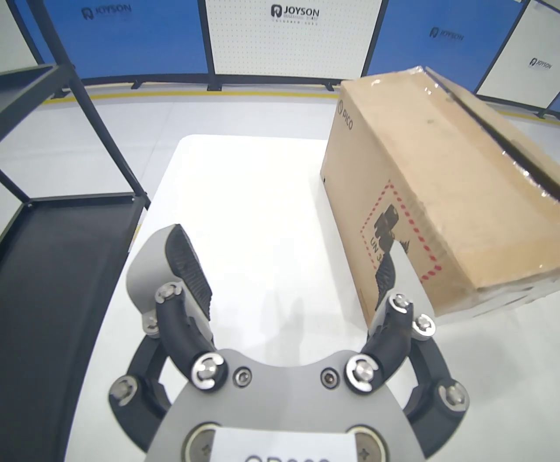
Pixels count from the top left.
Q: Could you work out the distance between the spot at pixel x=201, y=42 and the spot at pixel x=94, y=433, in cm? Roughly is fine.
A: 240 cm
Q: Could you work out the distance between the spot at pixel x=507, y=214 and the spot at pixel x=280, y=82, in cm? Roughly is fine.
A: 242 cm
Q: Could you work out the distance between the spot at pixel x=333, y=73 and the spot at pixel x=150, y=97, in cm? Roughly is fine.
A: 174 cm
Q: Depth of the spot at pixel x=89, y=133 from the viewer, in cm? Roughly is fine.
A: 143 cm
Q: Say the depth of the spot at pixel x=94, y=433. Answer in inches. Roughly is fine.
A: 7 in
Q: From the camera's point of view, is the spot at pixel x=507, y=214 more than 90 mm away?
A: yes
